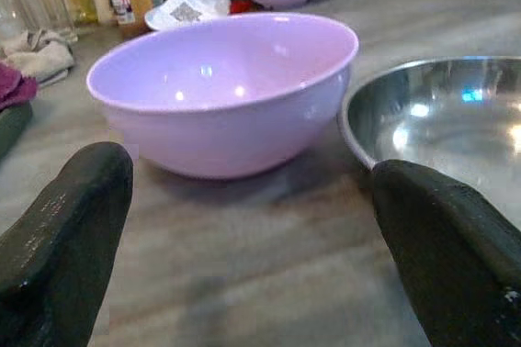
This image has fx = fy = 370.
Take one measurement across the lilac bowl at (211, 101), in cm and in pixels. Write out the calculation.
Physical span ≈ 11.2 cm
Opposite edges: (111, 125), (350, 69)
Apparent span = √((350 - 111)² + (125 - 69)²) = 245 px
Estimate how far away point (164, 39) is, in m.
0.251
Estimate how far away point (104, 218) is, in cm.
7.9
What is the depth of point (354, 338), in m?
0.123
